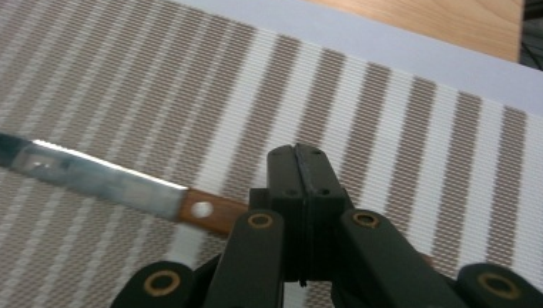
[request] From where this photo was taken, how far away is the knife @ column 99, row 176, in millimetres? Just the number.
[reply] 124
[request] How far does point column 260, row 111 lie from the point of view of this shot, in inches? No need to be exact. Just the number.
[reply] 6
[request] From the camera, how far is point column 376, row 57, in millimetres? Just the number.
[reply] 155
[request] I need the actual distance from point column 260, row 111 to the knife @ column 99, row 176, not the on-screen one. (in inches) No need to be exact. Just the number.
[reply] 3
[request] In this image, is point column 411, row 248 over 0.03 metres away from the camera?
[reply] Yes
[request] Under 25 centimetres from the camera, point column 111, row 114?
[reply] Yes
